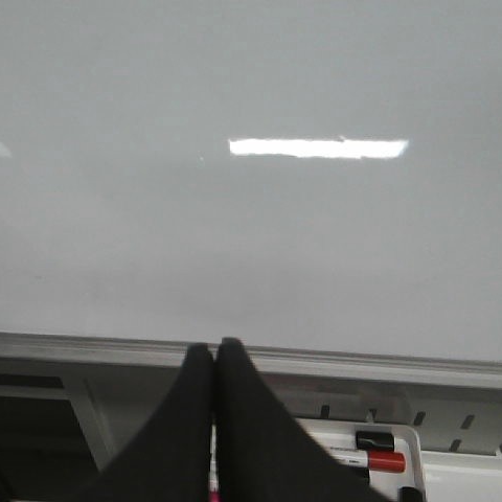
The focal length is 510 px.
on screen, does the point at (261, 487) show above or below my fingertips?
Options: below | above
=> below
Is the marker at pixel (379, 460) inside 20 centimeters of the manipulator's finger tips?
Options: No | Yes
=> No
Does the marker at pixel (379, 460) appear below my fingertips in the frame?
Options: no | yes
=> yes
